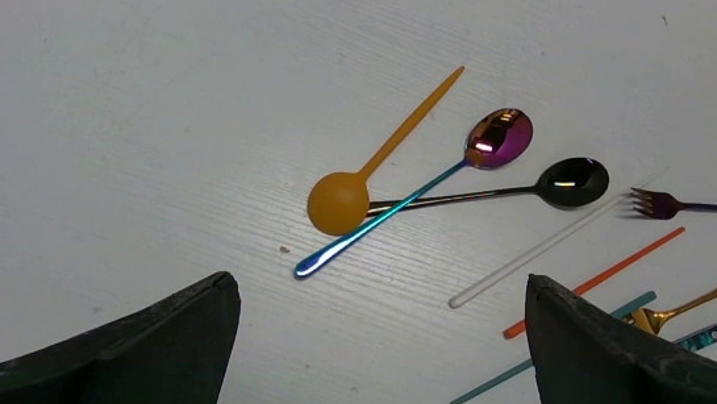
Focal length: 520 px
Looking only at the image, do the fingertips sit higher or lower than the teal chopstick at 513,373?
higher
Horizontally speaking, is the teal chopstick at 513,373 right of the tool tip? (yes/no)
yes
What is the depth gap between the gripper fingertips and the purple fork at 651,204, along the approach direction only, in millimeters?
205 mm
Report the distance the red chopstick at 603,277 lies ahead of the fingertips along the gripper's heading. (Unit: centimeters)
14.6 cm
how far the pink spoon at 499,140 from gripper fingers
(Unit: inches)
10.2 in
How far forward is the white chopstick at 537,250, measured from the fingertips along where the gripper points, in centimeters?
15.7 cm
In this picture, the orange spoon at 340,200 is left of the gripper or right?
left
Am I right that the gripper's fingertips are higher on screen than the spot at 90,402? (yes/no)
yes
